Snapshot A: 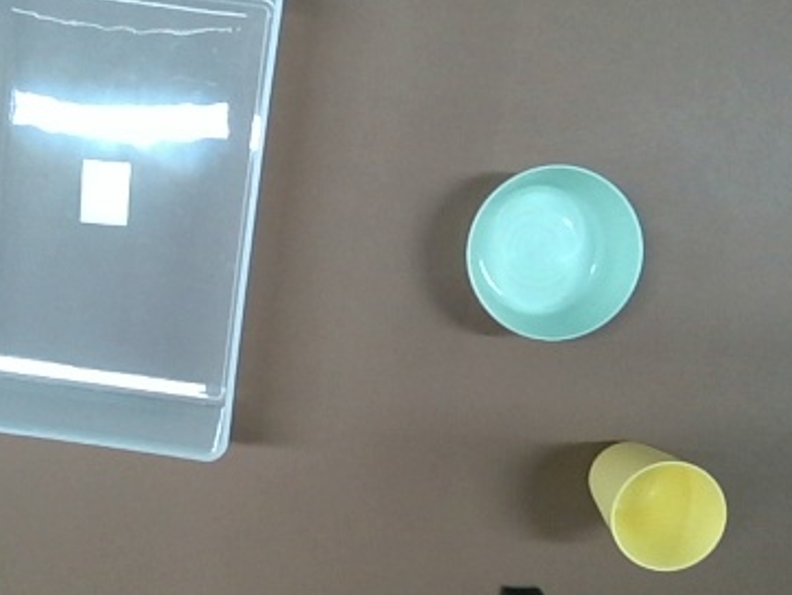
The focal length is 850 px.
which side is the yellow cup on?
right
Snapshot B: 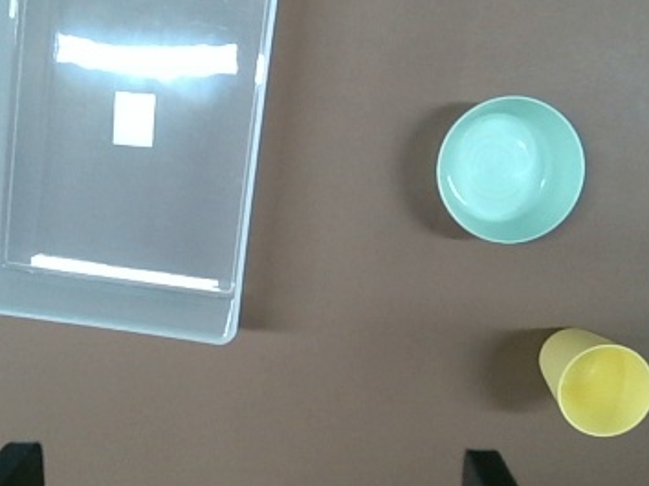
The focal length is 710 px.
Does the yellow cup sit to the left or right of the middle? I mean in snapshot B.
right
